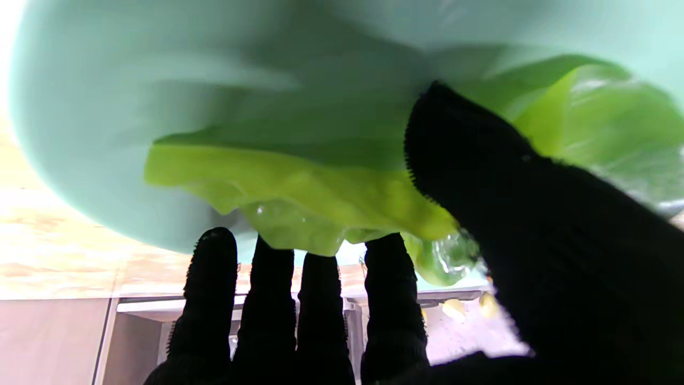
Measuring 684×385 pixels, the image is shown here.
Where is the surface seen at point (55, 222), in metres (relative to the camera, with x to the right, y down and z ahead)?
(-0.148, 0.017, 0.156)

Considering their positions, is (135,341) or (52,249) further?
(135,341)

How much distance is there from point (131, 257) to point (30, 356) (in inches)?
9.60

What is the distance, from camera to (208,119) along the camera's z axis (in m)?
0.07

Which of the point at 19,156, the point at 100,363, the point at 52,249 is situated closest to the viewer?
the point at 19,156

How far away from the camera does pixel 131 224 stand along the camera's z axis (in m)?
0.10

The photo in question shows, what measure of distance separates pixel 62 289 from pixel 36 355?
0.288 ft

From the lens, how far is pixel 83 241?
7.36 inches

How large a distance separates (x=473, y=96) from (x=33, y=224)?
0.22 meters

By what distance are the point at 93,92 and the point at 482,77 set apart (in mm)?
83

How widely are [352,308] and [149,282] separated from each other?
0.961ft

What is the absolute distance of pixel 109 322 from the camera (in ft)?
1.20

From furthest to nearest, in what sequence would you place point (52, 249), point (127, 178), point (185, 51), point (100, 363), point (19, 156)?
point (100, 363), point (52, 249), point (19, 156), point (127, 178), point (185, 51)

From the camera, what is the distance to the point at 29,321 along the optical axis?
0.33 m

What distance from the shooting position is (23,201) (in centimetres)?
13.3

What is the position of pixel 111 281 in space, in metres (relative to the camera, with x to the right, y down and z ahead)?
(-0.222, 0.093, 0.296)

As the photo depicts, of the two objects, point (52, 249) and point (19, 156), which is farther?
point (52, 249)

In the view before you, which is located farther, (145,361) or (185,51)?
(145,361)

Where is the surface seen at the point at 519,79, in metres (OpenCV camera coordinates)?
(0.046, -0.027, 0.070)

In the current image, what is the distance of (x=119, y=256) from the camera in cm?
22.3

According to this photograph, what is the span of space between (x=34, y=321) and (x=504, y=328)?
2.326ft

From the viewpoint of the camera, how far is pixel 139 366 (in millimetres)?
358

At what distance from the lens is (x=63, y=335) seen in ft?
1.12
